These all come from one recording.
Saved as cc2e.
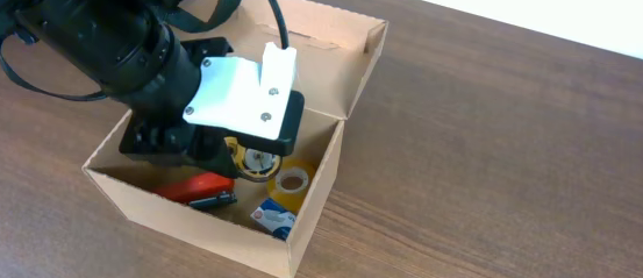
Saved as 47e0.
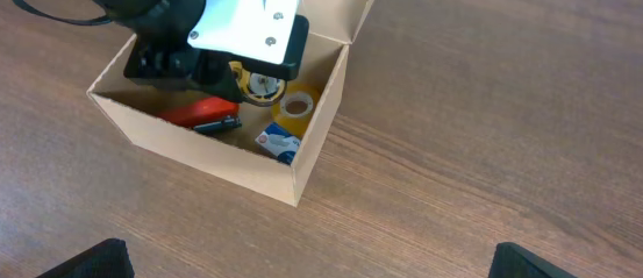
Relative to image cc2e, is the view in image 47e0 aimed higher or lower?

lower

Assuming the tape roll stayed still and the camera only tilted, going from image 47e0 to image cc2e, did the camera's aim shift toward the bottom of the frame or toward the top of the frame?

toward the top of the frame

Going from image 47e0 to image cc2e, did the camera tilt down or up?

up

